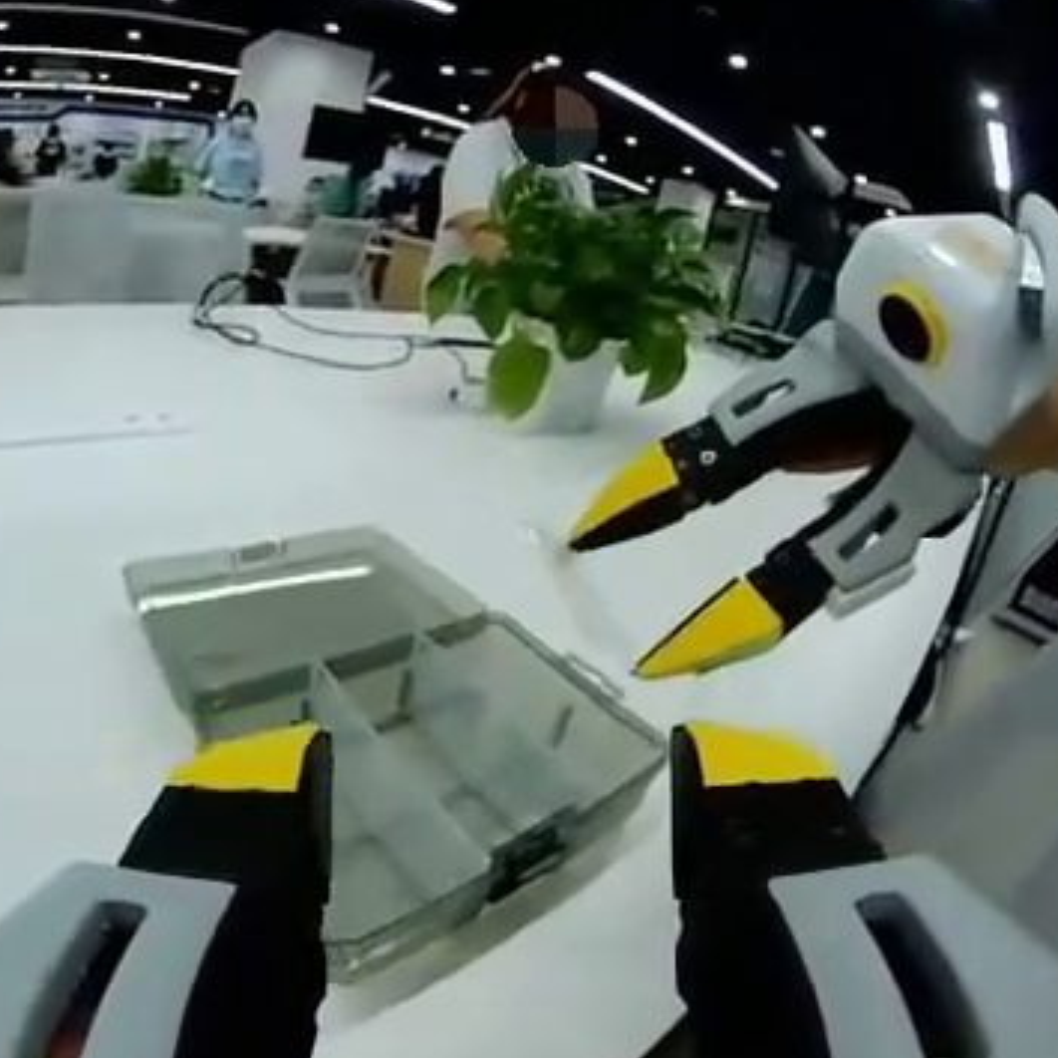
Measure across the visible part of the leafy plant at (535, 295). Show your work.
True size ≈ 30.0 cm
Edges: (445, 269), (689, 342)
Apparent size = √((689 - 445)² + (342 - 269)²) = 255 px
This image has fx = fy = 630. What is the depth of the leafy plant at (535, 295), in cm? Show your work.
Distance = focal length · true size / apparent size = 630 · 30.0 / 255 = 74.1 cm
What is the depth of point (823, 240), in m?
1.957
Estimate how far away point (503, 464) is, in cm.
63.0
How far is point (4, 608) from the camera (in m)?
0.261
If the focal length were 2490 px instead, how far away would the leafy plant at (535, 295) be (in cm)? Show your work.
Distance = focal length · true size / apparent size = 2490 · 30.0 / 255 = 292.9 cm
